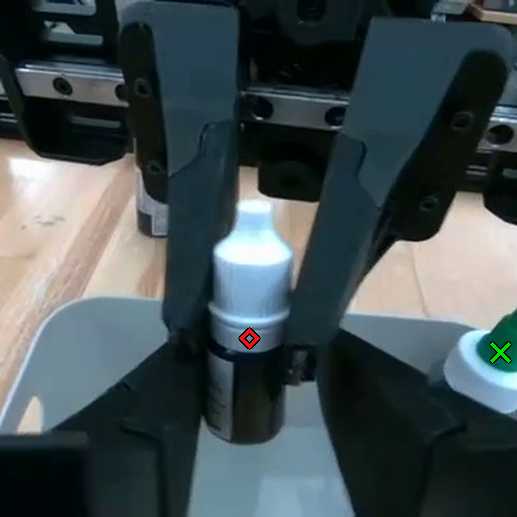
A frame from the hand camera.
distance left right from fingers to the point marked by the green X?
8.4 cm right
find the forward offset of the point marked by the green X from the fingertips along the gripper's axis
Around 3.7 cm
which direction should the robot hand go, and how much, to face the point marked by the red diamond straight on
0.4 cm left, then 1.2 cm up
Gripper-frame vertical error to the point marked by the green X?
2.7 cm down
